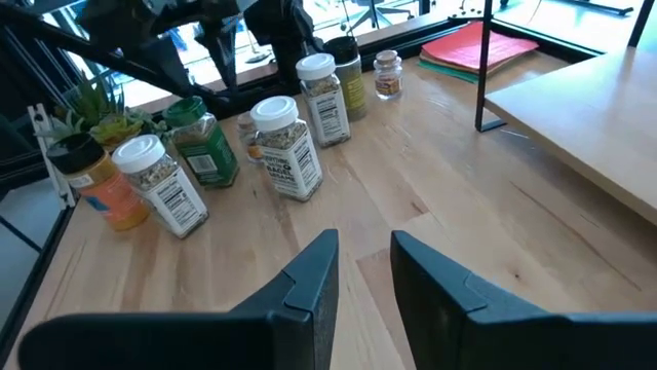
the spot at (271,302) observed depth ... 2.4 in
the spot at (445,285) camera depth ... 2.7 in
depth reading for the spot at (401,288) ... 3.6 in
